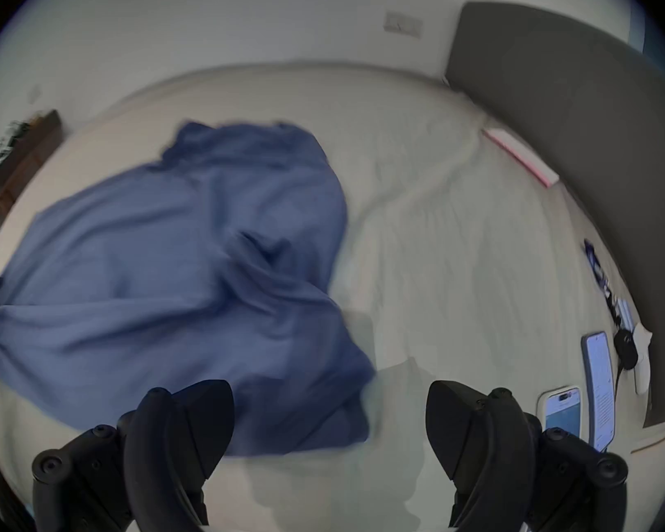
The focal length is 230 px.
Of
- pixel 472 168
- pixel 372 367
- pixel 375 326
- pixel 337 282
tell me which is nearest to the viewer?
pixel 372 367

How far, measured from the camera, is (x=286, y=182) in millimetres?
246

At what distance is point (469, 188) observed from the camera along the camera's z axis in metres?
0.29

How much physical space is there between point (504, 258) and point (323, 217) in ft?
0.68

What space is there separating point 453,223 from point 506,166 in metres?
0.28

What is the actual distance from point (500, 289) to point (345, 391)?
0.601 feet

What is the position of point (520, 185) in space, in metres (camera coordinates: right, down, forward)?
(0.343, -0.154, 0.319)

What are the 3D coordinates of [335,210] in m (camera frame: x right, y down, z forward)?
(0.003, -0.056, 0.227)

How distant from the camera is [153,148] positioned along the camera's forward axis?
351mm

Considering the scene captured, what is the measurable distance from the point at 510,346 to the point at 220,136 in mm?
422

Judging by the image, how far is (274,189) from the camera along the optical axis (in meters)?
0.24

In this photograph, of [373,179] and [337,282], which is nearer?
[337,282]

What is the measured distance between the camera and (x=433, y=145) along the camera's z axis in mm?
352

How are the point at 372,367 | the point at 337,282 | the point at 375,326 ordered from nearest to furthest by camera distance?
1. the point at 372,367
2. the point at 375,326
3. the point at 337,282

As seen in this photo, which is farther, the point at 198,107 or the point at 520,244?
the point at 198,107

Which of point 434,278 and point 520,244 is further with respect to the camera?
point 520,244

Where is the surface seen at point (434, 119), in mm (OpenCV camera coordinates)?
(232, -341, 437)

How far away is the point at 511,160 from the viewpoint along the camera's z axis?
1.231 feet

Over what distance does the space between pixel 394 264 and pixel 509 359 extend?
0.14m

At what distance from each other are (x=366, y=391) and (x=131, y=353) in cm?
22.4

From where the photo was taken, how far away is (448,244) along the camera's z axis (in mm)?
224

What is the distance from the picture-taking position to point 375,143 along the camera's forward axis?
0.34 meters

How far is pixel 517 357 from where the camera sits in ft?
0.51
